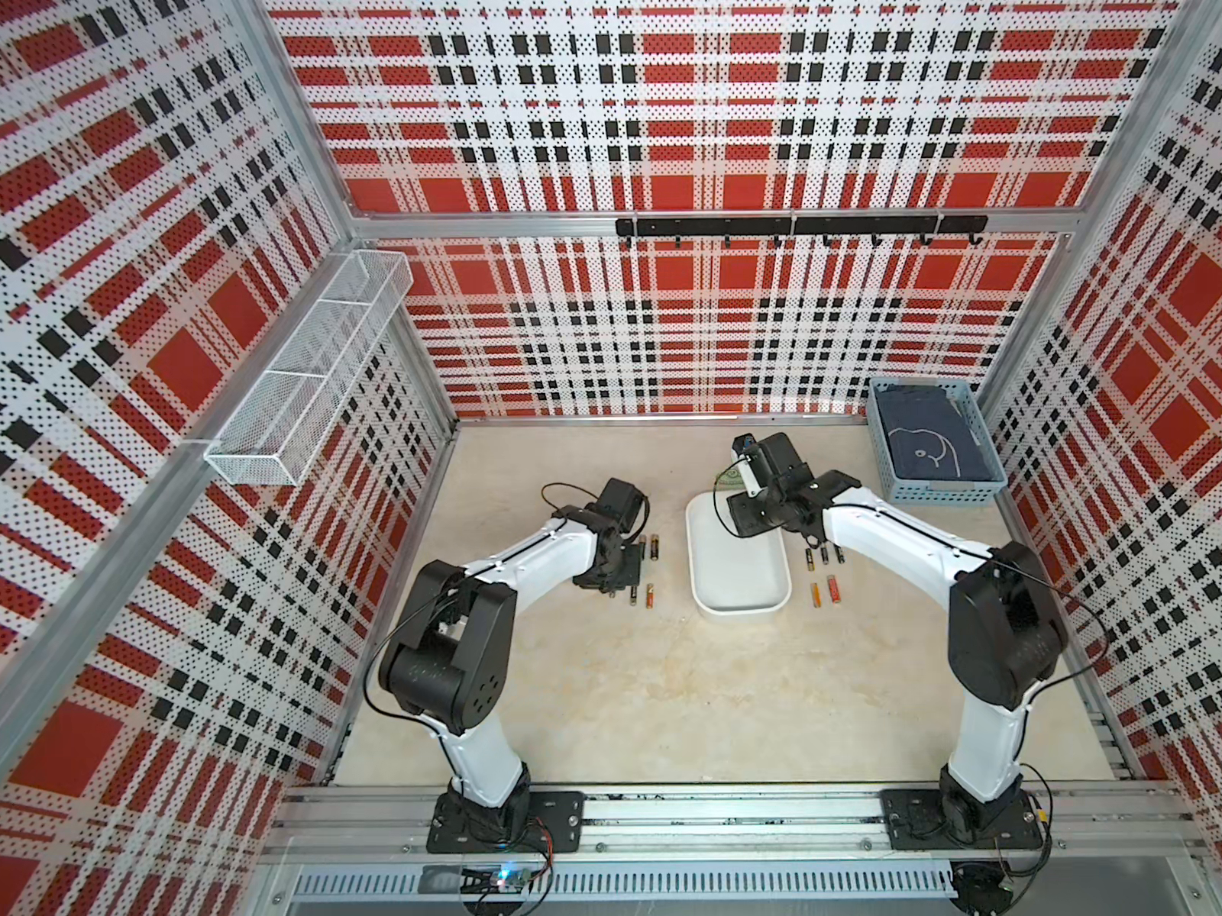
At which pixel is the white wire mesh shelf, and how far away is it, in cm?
(270, 435), 69.7 cm
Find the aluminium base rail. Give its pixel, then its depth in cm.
(639, 848), 74.2 cm
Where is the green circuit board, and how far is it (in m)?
(513, 878), 0.699 m
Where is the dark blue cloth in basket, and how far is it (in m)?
(929, 433), 1.096 m
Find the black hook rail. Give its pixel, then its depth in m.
(874, 226), 0.903 m
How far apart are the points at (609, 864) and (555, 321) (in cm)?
90.3
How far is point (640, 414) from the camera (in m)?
1.296
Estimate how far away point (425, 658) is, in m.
0.489
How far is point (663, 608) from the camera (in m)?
0.956
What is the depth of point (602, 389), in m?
1.248
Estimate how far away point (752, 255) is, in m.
0.987
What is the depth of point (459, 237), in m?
0.954
